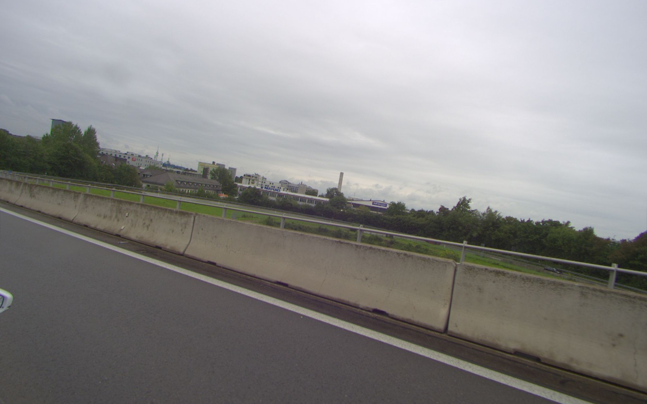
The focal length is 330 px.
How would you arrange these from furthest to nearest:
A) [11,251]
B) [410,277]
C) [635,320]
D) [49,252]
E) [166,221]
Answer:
[166,221] > [49,252] > [11,251] > [410,277] > [635,320]

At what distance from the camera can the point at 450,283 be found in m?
4.94

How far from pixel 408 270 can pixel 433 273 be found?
0.39m

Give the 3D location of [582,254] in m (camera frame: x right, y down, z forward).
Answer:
(60.56, 9.82, 78.07)

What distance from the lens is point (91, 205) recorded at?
10.8 m

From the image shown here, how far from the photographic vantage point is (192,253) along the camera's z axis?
25.4 feet

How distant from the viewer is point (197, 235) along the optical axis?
7908 mm

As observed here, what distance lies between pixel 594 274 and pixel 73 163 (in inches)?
4789

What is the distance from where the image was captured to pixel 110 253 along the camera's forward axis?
24.4ft

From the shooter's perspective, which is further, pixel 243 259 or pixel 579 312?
pixel 243 259

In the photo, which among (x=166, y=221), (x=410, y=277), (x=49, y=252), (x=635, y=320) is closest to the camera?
(x=635, y=320)

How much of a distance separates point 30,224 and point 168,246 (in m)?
5.36

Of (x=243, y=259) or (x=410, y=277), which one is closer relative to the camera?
(x=410, y=277)

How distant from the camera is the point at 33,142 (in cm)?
7099

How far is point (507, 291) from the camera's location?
14.9 ft

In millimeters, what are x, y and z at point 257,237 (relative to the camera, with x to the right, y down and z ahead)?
(-1414, 537, 6947)

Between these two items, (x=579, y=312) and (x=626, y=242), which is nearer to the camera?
(x=579, y=312)

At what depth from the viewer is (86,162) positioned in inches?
3140

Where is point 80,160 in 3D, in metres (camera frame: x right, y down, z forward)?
(-57.81, -11.48, 78.56)

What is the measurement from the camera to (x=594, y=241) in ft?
245

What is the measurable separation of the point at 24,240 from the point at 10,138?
81.4 metres

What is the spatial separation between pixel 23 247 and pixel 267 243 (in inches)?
190

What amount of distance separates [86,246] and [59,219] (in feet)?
17.9
